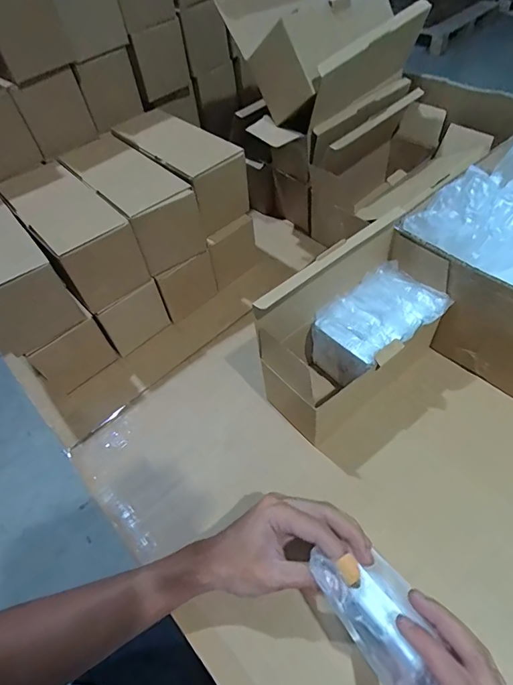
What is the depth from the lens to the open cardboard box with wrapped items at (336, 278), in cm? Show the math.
Edge pixels: (273, 406), (447, 260)
Actual span across the line of sight ≈ 26.5 cm
Span in pixels = √((447 - 273)² + (406 - 260)²) = 227 px
Focal length ≈ 390 px
Distance = focal length · actual span / span in pixels = 390 · 26.5 / 227 = 45.5 cm
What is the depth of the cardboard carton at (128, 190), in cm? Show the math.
Edge pixels: (97, 139), (192, 257)
Actual span across the line of sight ≈ 22.3 cm
Span in pixels = √((192 - 97)² + (257 - 139)²) = 151 px
Distance = focal length · actual span / span in pixels = 390 · 22.3 / 151 = 57.6 cm
